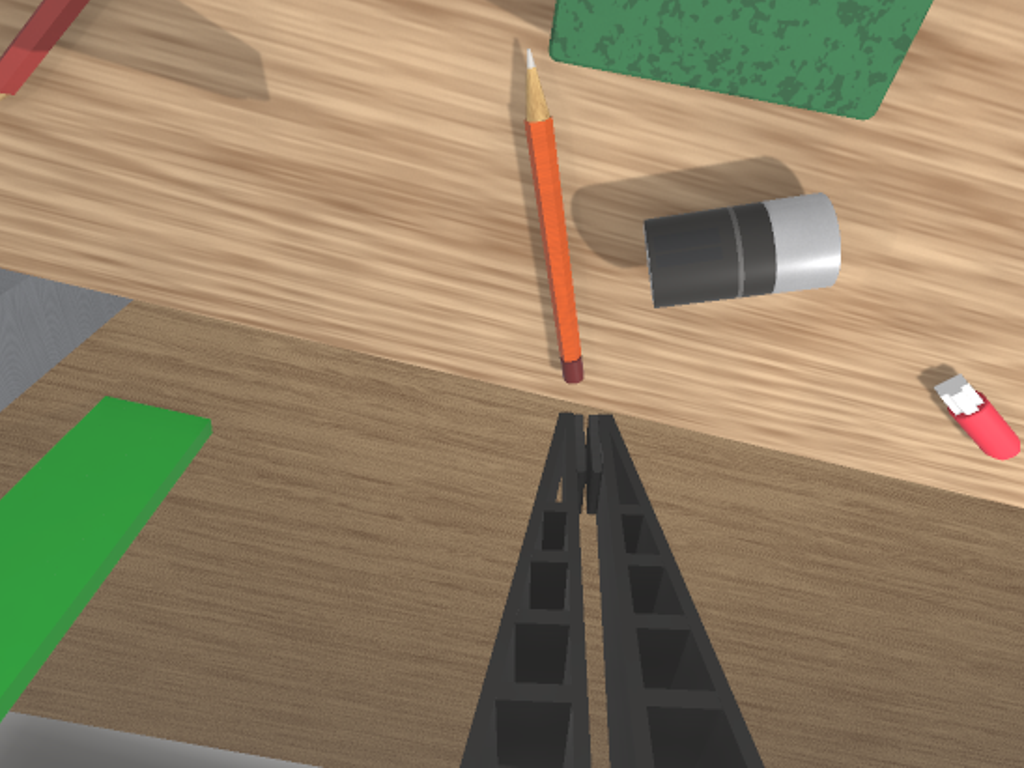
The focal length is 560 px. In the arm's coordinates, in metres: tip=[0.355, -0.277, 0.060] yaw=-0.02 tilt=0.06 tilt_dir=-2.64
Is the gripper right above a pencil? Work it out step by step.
Pencil: pixel (552, 225)
Spot straight below the gripper: (587, 211)
Error right in the image ≈ -0.013 m
Error up in the image ≈ -0.001 m
Image right, in the arm's axes = (cos(yaw), sin(yaw)) = (cos(-0.02), sin(-0.02)) = (1.000, -0.020)
Image up, in the arm's axes = (-sin(yaw), cos(yaw)) = (0.020, 1.000)
Move = error right × image right + error up × image up = -0.013 × (1.000, -0.020) + (-0.001) × (0.020, 1.000) = (-0.013, -0.001) m
Target = tip + move = (0.355, -0.277) + (-0.013, -0.001) = (0.342, -0.278) m
Distance to move = √((-0.013)² + (-0.001)²) = 0.013 m
Lined up (within 0.02 m)? 0.013 < 0.02, so yes
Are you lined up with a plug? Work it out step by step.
Plug: pixel (980, 419)
Spot straight below the gripper: (587, 211)
Error right in the image ≈ 0.176 m
Error up in the image ≈ -0.080 m
Image right, in the arm's axes = (cos(yaw), sin(yaw)) = (cos(-0.02), sin(-0.02)) = (1.000, -0.020)
Image up, in the arm's axes = (-sin(yaw), cos(yaw)) = (0.020, 1.000)
Move = error right × image right + error up × image up = 0.176 × (1.000, -0.020) + (-0.080) × (0.020, 1.000) = (0.174, -0.084) m
Target = tip + move = (0.355, -0.277) + (0.174, -0.084) = (0.529, -0.361) m
Distance to move = √(0.174² + (-0.084)²) = 0.193 m
Lined up (within 0.02 m)? 0.193 ≥ 0.02, so no
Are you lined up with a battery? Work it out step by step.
Battery: pixel (742, 251)
Spot straight below the gripper: (587, 211)
Error right in the image ≈ 0.051 m
Error up in the image ≈ 0.004 m
Image right, in the arm's axes = (cos(yaw), sin(yaw)) = (cos(-0.02), sin(-0.02)) = (1.000, -0.020)
Image up, in the arm's axes = (-sin(yaw), cos(yaw)) = (0.020, 1.000)
Move = error right × image right + error up × image up = 0.051 × (1.000, -0.020) + 0.004 × (0.020, 1.000) = (0.051, 0.003) m
Target = tip + move = (0.355, -0.277) + (0.051, 0.003) = (0.406, -0.274) m
Distance to move = √(0.051² + 0.003²) = 0.051 m
Lined up (within 0.02 m)? 0.051 ≥ 0.02, so no
